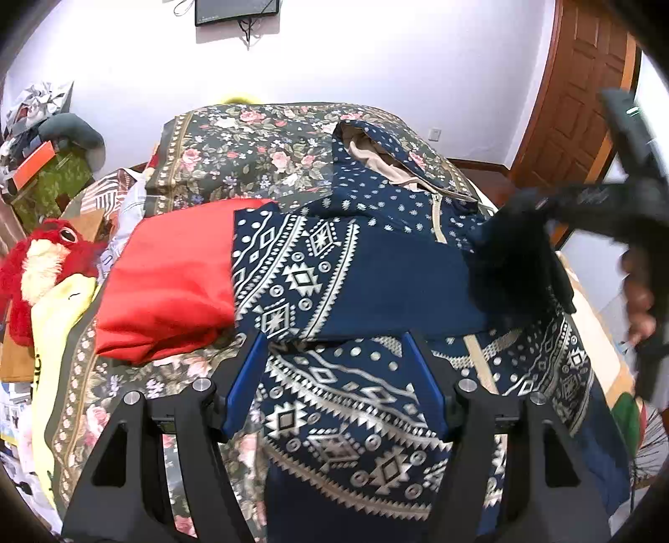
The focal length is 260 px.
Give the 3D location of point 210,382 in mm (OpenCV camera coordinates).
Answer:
(-43, 39, 74)

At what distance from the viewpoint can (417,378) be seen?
85 mm

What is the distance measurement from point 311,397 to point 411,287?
0.524 ft

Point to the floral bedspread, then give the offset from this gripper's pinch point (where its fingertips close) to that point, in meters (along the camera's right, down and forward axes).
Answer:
(250,146), offset (-0.178, -0.294, 0.346)

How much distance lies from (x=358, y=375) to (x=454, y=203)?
0.303 meters

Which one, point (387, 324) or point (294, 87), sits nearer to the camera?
point (387, 324)

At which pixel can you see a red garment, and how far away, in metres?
[167, 287], 0.226 metres

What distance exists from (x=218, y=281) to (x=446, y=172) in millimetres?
557

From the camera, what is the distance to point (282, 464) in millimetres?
158

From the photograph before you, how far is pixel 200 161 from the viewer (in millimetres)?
423

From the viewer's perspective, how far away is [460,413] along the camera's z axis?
0.197 ft

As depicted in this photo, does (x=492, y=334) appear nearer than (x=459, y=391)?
No

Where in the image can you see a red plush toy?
(37, 267)

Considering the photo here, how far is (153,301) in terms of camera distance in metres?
0.211

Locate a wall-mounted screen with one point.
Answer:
(234, 8)

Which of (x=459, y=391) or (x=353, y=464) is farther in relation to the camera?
(x=353, y=464)

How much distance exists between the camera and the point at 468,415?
0.185 feet

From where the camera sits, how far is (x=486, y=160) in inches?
69.56

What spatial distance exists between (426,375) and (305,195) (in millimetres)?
367

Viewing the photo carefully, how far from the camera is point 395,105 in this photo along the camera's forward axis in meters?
1.305

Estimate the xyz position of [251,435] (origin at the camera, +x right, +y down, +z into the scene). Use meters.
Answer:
(-0.076, 0.151, 0.190)
